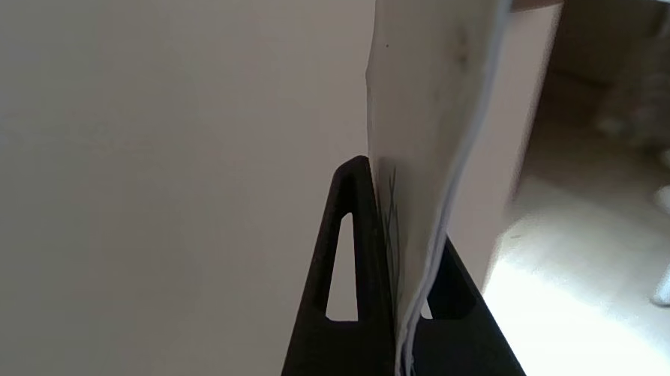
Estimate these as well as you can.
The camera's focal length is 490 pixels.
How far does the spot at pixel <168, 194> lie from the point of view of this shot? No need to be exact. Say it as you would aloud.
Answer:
twenty-seven centimetres
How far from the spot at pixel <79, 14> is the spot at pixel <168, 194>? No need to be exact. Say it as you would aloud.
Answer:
ten centimetres
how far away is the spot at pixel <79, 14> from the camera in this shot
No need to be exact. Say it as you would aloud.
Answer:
twenty-one centimetres
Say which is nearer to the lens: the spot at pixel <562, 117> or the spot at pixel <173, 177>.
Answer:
the spot at pixel <173, 177>
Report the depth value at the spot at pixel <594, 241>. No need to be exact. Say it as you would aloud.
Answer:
one hundred thirty-nine centimetres
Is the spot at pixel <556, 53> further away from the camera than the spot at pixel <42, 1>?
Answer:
yep
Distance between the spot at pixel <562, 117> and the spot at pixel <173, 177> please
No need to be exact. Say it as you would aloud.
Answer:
one hundred ninety-three centimetres
